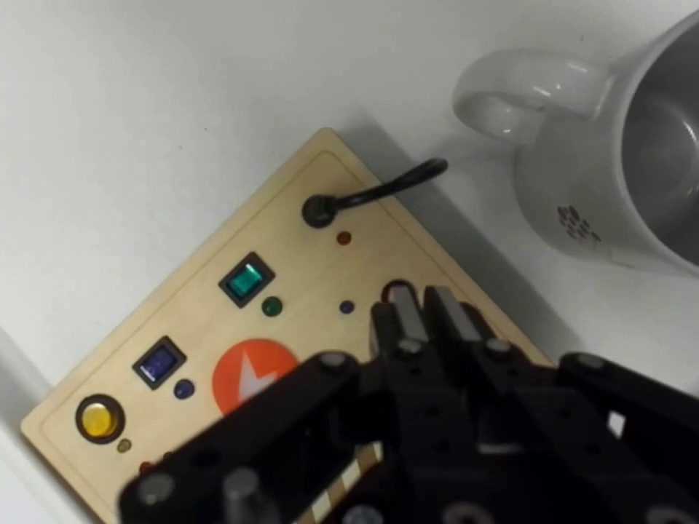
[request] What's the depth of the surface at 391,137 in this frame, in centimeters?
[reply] 24.6 cm.
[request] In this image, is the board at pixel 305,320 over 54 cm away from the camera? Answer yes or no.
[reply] No.
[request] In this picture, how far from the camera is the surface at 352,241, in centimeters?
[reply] 22.3 cm.
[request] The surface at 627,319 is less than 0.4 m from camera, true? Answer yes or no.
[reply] Yes.
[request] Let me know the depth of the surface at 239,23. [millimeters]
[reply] 244 mm.
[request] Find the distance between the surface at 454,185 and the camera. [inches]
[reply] 9.7 in.
